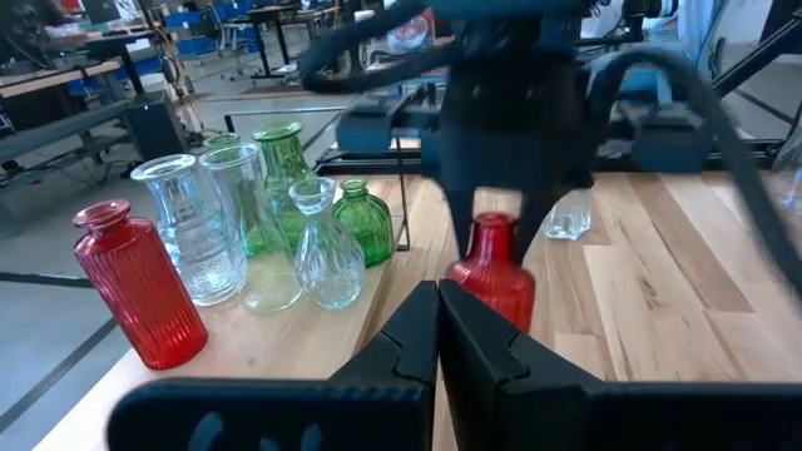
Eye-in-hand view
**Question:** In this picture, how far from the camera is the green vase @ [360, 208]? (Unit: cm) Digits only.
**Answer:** 40.6

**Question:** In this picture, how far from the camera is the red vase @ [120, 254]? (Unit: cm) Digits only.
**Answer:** 27.6

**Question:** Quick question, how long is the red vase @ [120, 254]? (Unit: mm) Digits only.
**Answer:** 136

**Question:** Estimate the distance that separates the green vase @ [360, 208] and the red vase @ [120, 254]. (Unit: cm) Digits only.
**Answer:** 20.3

